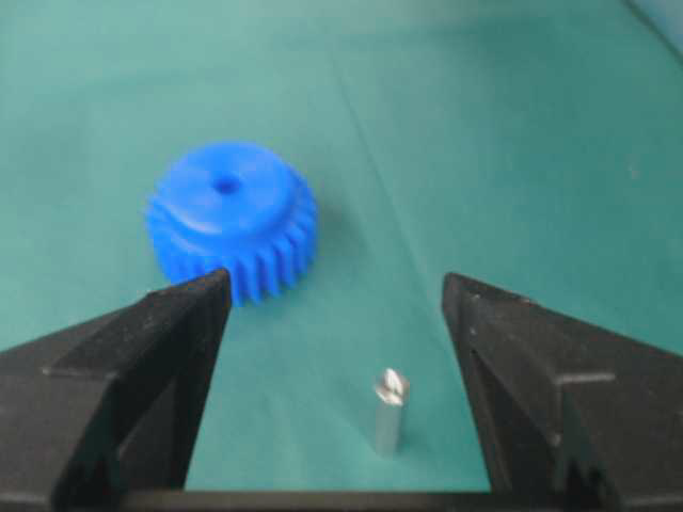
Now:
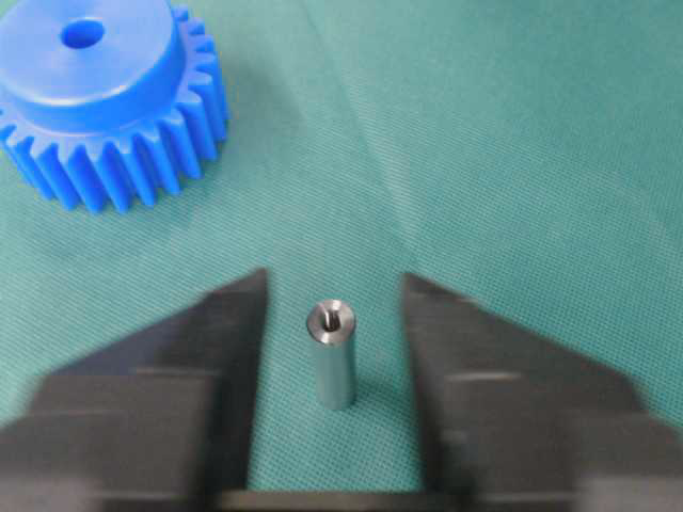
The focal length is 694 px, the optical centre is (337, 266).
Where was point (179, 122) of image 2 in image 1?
[287, 247]
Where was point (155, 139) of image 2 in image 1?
[270, 257]
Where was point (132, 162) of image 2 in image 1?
[252, 272]
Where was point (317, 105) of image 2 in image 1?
[380, 238]
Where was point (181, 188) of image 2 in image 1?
[282, 293]
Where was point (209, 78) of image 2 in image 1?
[309, 217]
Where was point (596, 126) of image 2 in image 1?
[586, 267]
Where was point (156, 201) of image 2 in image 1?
[262, 301]
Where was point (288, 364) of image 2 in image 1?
[354, 424]
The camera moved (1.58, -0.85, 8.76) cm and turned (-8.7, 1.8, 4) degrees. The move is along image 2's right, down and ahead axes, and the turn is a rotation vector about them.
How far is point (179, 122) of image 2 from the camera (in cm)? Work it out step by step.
Same point in image 1: (287, 247)
Lens distortion: small
Without the rotation = (287, 247) rotated by (8.7, -1.8, -4) degrees = (259, 145)
Parallax in x = 259 − 179 = 80 px
Pixels from centre = 259 − 337 = -78 px
Depth = (focal length × move right − pixels from centre × move ahead) / parallax = (694 × 1.58 − (-78) × 8.76) / 80 = (1096.52 − (-683.28)) / 80 = 1779.8 / 80 = 22.2 cm
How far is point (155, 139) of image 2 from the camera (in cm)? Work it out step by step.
Same point in image 1: (270, 257)
Lens distortion: small
Without the rotation = (270, 257) rotated by (8.7, -1.8, -4) degrees = (243, 156)
Parallax in x = 243 − 155 = 88 px
Pixels from centre = 243 − 337 = -94 px
Depth = (focal length × move right − pixels from centre × move ahead) / parallax = (694 × 1.58 − (-94) × 8.76) / 88 = (1096.52 − (-823.44)) / 88 = 1919.96 / 88 = 21.8 cm
